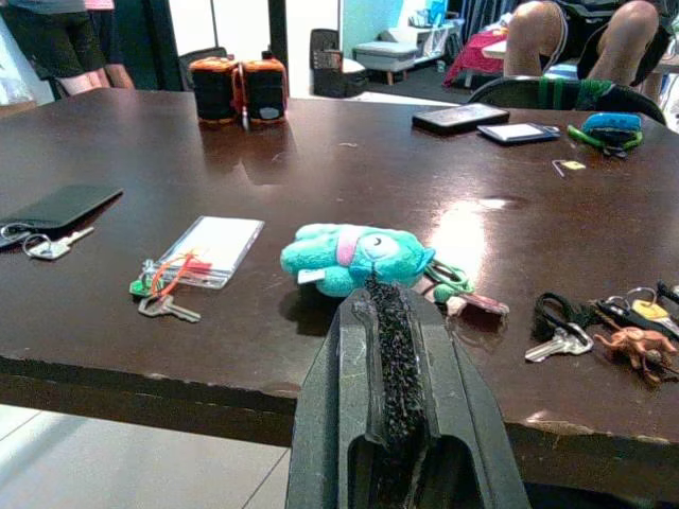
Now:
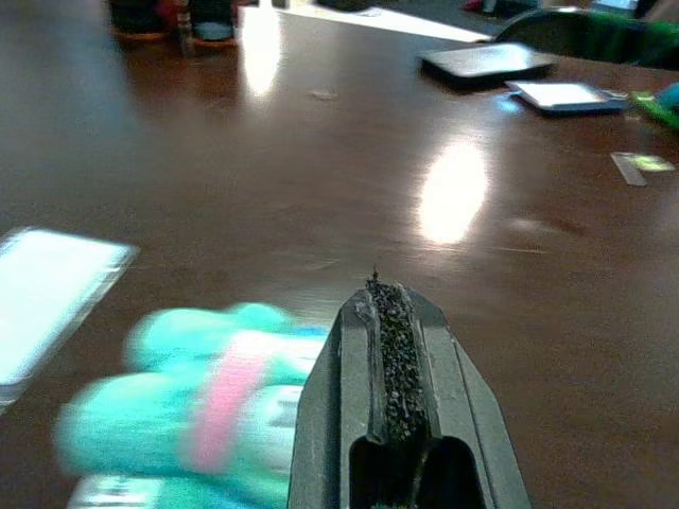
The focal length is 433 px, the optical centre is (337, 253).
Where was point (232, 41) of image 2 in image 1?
[280, 119]
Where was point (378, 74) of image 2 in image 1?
[384, 130]
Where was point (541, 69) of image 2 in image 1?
[500, 117]
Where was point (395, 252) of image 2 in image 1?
[413, 216]
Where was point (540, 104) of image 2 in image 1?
[500, 138]
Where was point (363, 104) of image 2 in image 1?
[378, 148]
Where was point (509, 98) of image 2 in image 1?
[478, 136]
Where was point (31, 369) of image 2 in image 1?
[236, 266]
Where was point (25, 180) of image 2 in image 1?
[187, 199]
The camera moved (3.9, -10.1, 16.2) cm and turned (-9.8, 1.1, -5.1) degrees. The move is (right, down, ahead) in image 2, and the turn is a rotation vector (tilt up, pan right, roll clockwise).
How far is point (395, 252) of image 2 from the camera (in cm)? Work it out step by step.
Same point in image 1: (413, 216)
Lens distortion: small
Without the rotation = (413, 216) rotated by (9.8, -1.1, 5.1) degrees = (413, 147)
Parallax in y = 147 - 252 = -105 px
Pixels from centre = 147 - 253 = -106 px
Depth = (focal length × move down - pixels from centre × move ahead) / parallax = (433 × (-10.1) - (-106) × 16.2) / (-105) = (-4373.3 - (-1717.2)) / (-105) = -2656.1 / (-105) = 25.3 cm
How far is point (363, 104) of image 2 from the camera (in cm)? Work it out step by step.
Same point in image 1: (378, 148)
Lens distortion: small
Without the rotation = (378, 148) rotated by (9.8, -1.1, 5.1) degrees = (385, 70)
Parallax in y = 70 - 104 = -34 px
Pixels from centre = 70 - 253 = -183 px
Depth = (focal length × move down - pixels from centre × move ahead) / parallax = (433 × (-10.1) - (-183) × 16.2) / (-34) = (-4373.3 - (-2964.6)) / (-34) = -1408.7 / (-34) = 41.4 cm
